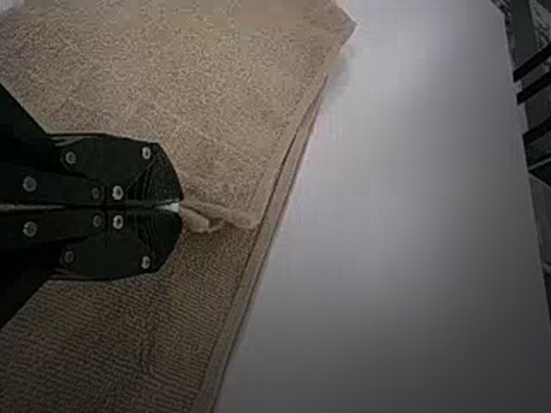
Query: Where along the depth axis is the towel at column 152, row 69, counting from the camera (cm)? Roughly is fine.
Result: about 25 cm
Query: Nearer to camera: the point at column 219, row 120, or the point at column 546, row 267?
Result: the point at column 219, row 120
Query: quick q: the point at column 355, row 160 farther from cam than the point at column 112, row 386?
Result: yes
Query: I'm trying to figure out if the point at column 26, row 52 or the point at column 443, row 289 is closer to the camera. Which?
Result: the point at column 26, row 52
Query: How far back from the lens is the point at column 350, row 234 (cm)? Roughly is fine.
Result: about 27 cm
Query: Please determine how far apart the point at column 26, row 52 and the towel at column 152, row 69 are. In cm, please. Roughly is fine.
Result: about 7 cm
